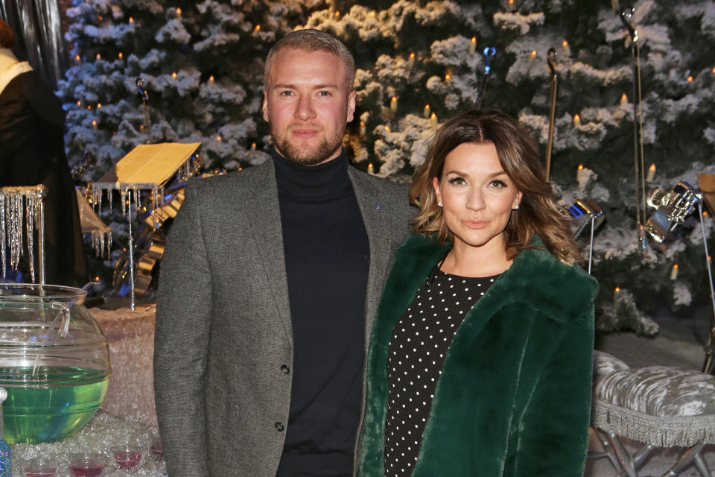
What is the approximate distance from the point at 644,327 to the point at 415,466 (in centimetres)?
538

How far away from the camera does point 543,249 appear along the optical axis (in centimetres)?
189

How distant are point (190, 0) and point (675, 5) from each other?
491 cm

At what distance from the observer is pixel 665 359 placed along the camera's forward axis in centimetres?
700

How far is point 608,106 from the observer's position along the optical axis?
6621 millimetres

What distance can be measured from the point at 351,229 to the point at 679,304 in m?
5.30

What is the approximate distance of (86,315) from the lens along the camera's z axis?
6.46 feet

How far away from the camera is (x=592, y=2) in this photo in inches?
257

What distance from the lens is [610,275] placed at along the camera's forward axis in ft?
22.1

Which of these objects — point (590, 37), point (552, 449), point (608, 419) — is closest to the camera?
point (552, 449)

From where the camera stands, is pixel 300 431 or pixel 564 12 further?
pixel 564 12

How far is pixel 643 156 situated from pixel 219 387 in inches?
209

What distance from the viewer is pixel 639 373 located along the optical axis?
3.49m

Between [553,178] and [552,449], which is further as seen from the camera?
[553,178]

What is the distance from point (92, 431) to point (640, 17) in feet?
18.8

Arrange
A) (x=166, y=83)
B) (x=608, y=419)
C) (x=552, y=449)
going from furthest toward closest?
(x=166, y=83)
(x=608, y=419)
(x=552, y=449)

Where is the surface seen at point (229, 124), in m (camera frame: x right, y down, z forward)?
(-1.39, -1.24, 8.47)

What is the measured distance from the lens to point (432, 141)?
6.90ft

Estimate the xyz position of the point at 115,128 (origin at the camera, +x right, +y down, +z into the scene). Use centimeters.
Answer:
(-269, -122, 863)

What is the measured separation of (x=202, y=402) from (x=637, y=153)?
16.9 ft

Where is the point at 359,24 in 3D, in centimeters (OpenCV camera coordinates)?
(2, -196, 714)

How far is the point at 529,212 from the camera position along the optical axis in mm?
2014

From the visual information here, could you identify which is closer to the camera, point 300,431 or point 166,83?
point 300,431
